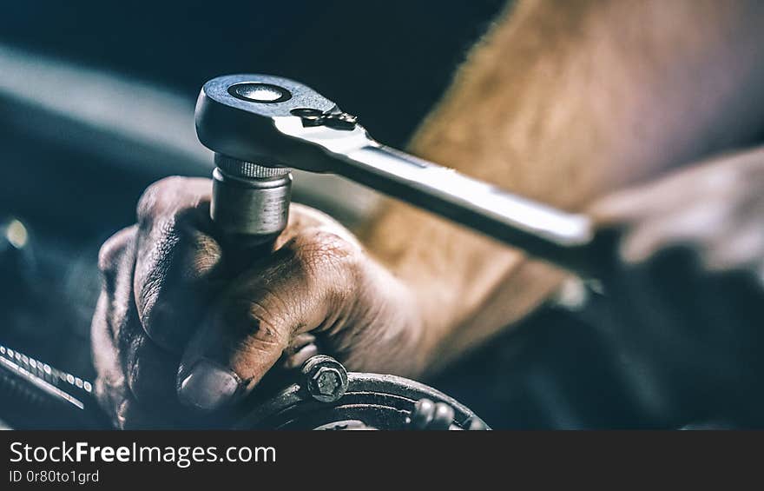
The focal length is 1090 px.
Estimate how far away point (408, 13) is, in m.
0.498
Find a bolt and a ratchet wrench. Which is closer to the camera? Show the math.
Bolt: pixel (325, 378), depth ≈ 38.4 cm
Ratchet wrench: pixel (373, 164), depth ≈ 33.7 cm
Comparison: 33.7 < 38.4
Answer: ratchet wrench
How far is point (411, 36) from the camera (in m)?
0.499
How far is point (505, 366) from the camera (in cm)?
51.2
